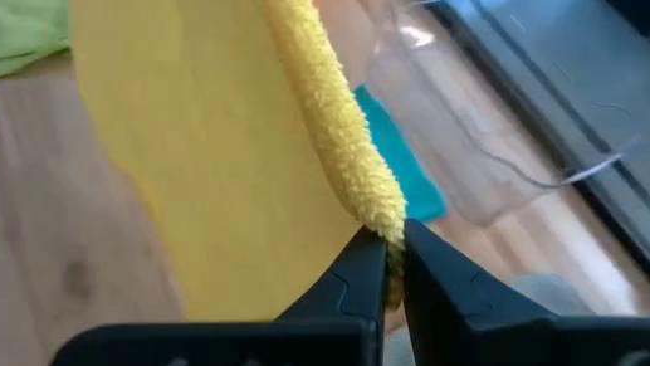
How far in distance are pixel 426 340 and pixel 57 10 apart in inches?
19.03

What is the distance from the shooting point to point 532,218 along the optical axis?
419 millimetres

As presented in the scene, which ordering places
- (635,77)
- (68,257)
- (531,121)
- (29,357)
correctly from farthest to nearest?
(635,77) → (531,121) → (68,257) → (29,357)

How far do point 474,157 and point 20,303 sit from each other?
417 millimetres

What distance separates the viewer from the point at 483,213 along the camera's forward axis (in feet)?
1.34

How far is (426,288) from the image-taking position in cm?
7.5

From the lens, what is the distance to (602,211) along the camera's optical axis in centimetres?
44.2

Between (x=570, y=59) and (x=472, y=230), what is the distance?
185.2 cm

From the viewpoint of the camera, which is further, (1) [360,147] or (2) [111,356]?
(1) [360,147]

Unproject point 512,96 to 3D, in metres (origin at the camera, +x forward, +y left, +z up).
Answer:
(0.501, -0.239, 0.111)

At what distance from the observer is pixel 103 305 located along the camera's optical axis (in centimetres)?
30.6

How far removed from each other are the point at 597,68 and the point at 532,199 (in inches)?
72.96

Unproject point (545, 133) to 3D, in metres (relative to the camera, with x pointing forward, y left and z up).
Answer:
(0.481, -0.270, 0.060)

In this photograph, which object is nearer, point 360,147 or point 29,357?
point 360,147

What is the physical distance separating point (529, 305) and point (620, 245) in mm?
468

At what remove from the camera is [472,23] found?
553 mm

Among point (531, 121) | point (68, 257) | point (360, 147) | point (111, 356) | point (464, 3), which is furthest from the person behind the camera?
point (464, 3)

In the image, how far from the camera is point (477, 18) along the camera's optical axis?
56.2cm

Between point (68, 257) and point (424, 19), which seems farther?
point (424, 19)

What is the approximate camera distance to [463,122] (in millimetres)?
462

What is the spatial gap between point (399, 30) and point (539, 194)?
265 millimetres

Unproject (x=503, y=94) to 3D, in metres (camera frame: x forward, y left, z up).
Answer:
(0.498, -0.226, 0.112)

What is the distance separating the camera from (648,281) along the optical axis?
1.347ft
